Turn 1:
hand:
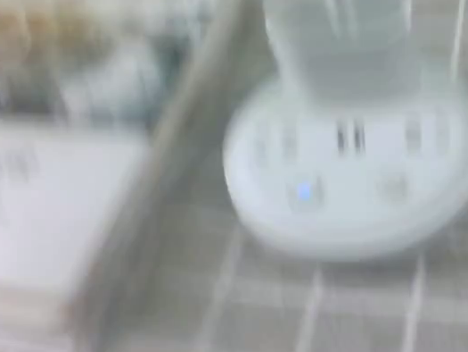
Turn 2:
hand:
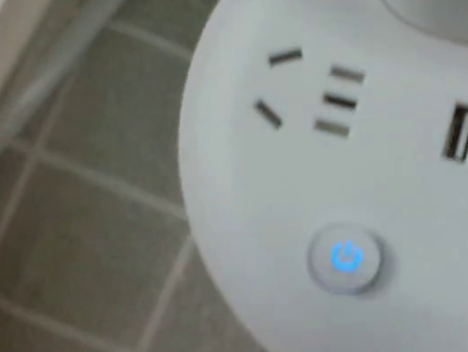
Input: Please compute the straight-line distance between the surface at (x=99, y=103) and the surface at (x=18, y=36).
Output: 0.029 metres
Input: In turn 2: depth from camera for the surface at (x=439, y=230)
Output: 0.171 metres
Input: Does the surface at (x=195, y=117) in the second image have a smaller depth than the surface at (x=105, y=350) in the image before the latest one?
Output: yes
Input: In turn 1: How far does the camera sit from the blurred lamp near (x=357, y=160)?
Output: 0.416 metres
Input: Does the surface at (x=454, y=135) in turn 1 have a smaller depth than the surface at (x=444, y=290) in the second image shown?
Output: no
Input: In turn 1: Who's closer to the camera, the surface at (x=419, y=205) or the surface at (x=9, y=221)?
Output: the surface at (x=419, y=205)
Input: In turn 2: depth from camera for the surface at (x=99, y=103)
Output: 0.214 metres
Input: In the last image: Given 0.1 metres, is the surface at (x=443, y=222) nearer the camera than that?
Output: no
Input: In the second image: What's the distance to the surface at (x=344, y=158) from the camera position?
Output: 0.175 metres
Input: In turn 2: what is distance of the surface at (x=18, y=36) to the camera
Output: 0.193 metres
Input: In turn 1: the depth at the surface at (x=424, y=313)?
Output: 0.379 metres
